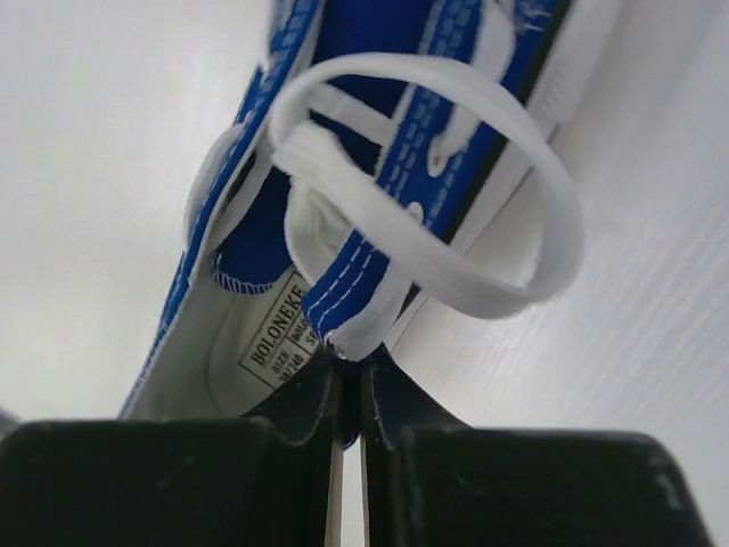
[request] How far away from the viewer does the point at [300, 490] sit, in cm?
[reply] 4.7 centimeters
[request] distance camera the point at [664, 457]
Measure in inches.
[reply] 1.3 inches
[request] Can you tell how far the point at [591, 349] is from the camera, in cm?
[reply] 19.2 centimeters
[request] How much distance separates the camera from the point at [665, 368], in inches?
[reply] 7.3 inches
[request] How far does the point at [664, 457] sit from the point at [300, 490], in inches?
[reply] 1.3 inches
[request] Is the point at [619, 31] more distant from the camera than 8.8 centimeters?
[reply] yes
